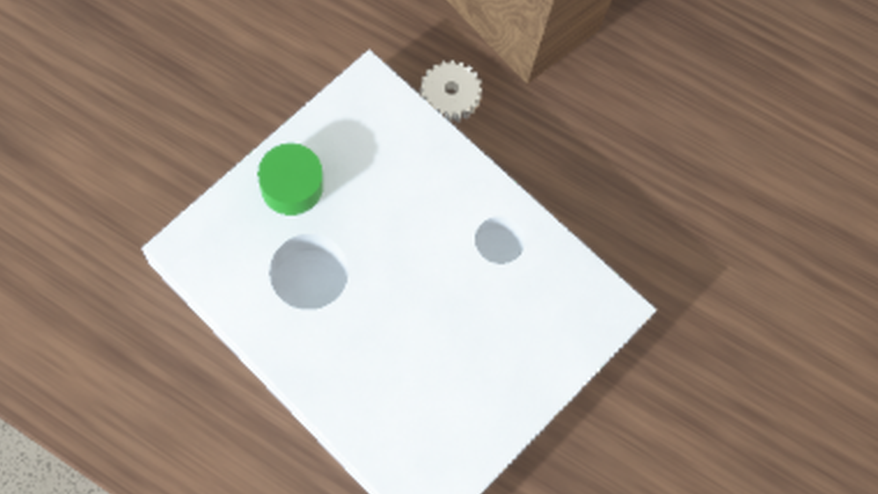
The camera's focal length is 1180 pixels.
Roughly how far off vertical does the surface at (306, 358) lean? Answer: 90 degrees
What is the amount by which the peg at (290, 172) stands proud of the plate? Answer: 19 millimetres
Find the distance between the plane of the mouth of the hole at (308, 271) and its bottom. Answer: 28 millimetres
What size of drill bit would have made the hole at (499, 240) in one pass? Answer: 26 millimetres
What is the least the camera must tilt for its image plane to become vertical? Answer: 71 degrees
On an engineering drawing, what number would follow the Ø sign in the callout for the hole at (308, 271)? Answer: 41 millimetres
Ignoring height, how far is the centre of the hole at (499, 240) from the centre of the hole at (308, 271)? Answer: 101 millimetres
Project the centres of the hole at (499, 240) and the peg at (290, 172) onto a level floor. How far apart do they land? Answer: 113 millimetres
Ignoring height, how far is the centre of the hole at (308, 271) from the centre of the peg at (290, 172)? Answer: 48 millimetres
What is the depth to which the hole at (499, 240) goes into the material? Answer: 18 millimetres
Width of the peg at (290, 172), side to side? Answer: 34 millimetres
